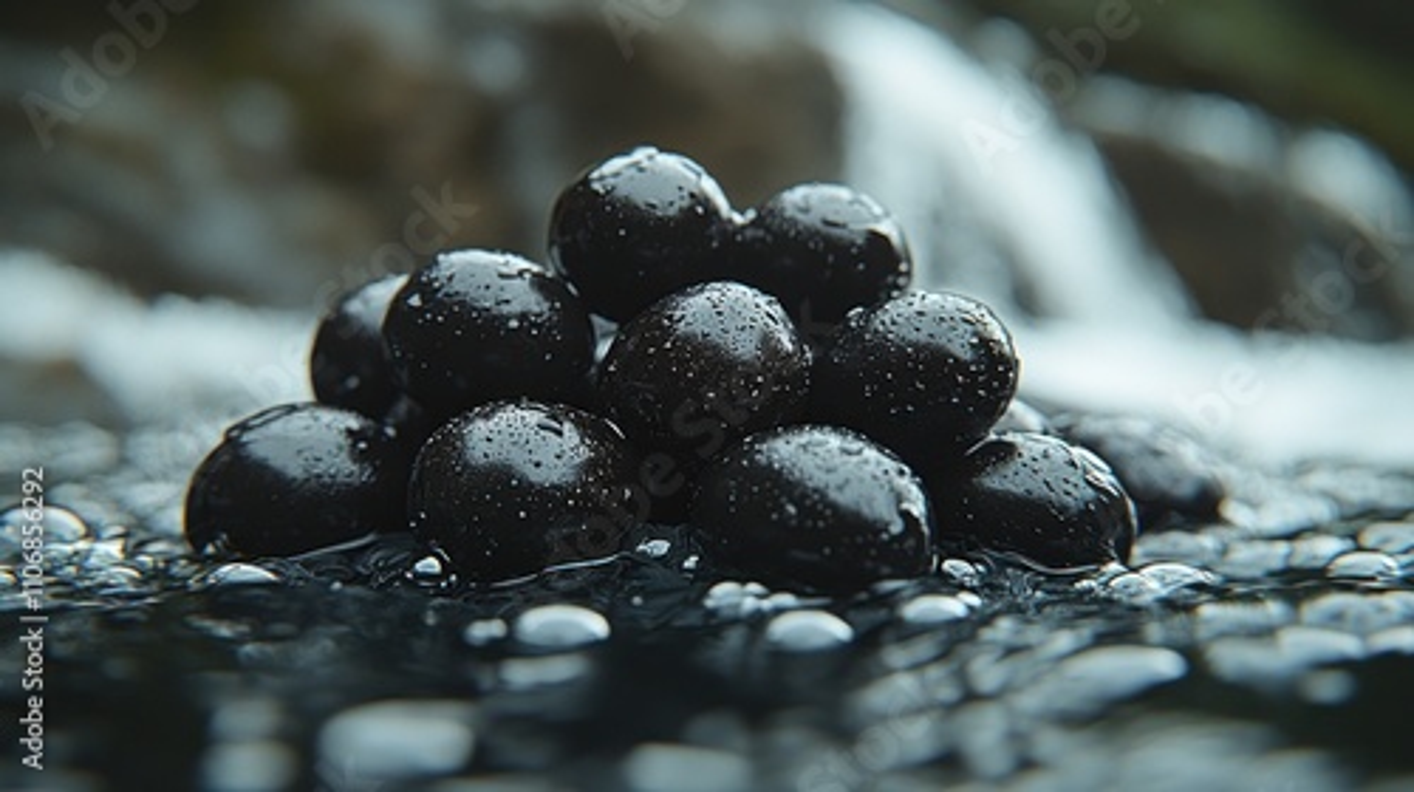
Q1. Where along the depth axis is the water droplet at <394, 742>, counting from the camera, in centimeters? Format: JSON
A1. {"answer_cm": 16.2}

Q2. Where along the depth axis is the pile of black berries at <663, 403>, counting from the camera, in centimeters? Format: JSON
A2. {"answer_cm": 20.3}

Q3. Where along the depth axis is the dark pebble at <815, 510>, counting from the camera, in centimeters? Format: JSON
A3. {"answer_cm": 19.2}

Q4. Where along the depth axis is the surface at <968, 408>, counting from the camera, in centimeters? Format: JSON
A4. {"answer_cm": 20.6}

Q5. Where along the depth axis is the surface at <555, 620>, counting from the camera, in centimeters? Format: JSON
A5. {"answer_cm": 18.8}

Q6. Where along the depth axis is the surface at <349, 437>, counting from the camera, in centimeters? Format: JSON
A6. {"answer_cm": 21.7}

